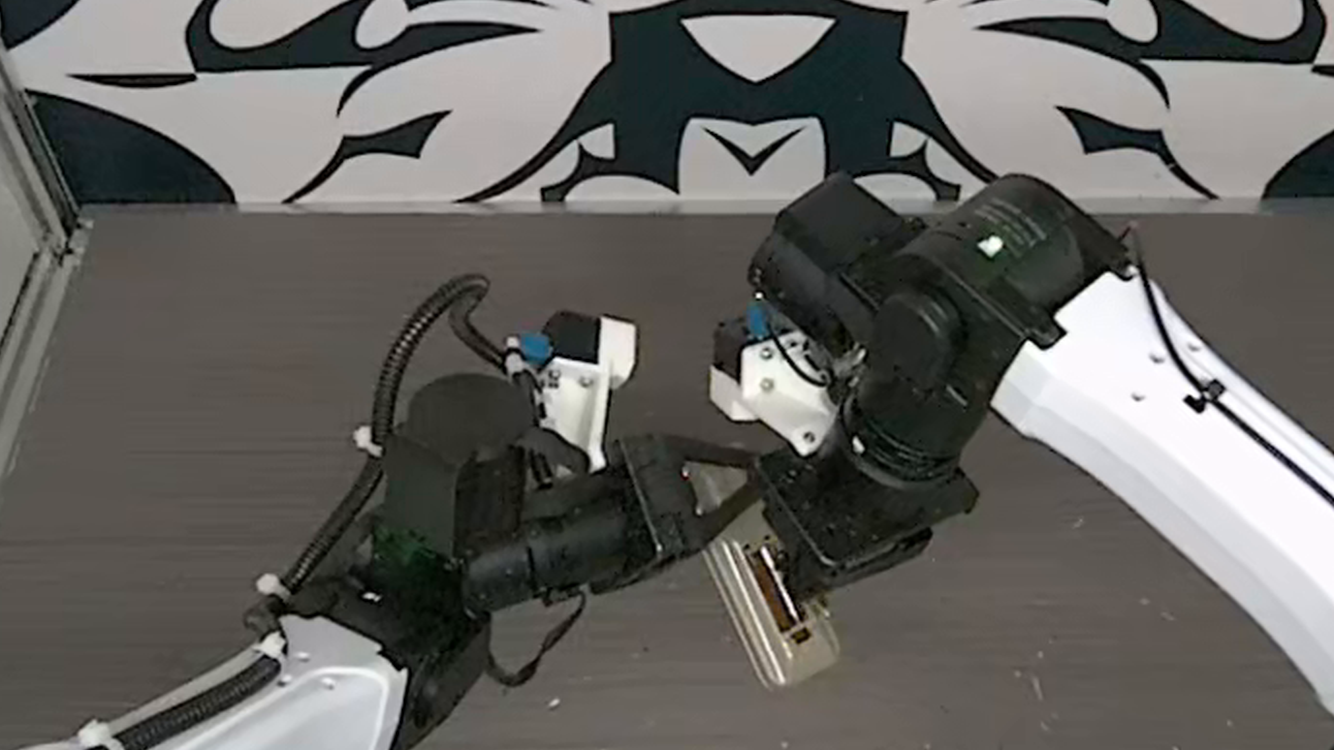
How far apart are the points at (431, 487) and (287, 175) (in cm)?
68.0
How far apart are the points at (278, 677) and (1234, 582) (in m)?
0.37
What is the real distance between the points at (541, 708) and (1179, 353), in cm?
54.5
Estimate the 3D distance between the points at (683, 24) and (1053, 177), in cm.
34.9
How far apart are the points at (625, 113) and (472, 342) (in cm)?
47.0
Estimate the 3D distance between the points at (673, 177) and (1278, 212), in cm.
51.7
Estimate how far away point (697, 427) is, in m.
0.76
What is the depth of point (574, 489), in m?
0.74
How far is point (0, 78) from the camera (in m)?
1.15
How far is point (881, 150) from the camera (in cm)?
123.4
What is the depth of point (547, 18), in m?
1.14
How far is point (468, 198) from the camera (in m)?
1.26
